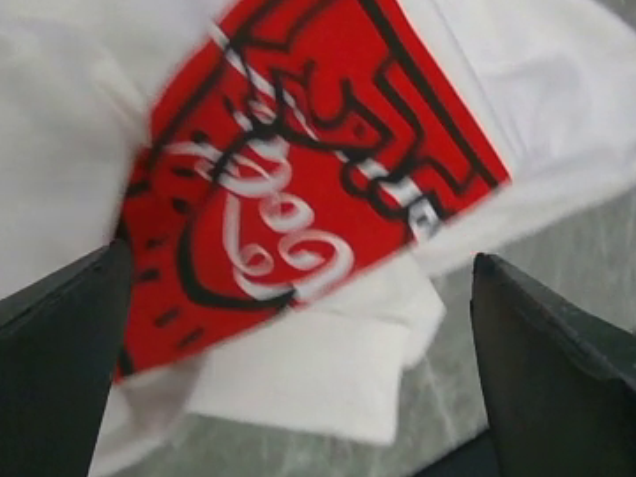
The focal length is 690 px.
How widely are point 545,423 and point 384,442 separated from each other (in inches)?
13.83

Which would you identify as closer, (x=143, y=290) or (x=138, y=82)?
(x=143, y=290)

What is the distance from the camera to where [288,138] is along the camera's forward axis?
0.331m

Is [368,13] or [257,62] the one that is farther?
[368,13]

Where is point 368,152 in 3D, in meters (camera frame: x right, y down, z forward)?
(0.027, -0.046, 0.370)

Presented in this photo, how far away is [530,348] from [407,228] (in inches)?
10.73

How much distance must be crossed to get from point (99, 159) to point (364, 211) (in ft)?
0.440

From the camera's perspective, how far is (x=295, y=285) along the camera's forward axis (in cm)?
32.6

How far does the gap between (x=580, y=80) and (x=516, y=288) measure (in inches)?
17.48

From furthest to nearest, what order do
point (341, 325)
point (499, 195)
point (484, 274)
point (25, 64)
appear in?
1. point (499, 195)
2. point (341, 325)
3. point (25, 64)
4. point (484, 274)

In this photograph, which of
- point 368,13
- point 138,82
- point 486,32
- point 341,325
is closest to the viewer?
point 138,82

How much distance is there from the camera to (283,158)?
32.8 cm

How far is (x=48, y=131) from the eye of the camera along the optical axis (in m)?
0.295

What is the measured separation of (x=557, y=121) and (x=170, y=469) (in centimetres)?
35.1

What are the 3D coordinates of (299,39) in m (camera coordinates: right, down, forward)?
(-0.010, -0.105, 0.357)

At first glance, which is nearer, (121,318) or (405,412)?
(121,318)

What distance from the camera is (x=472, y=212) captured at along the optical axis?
45.6 centimetres

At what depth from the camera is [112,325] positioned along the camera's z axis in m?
0.141

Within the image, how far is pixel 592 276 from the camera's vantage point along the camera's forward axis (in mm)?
551

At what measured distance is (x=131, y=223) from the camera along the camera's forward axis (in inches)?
11.49

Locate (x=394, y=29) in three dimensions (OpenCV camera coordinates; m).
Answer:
(0.042, -0.115, 0.373)

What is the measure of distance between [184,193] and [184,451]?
14.1cm

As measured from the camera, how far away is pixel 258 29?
343 millimetres
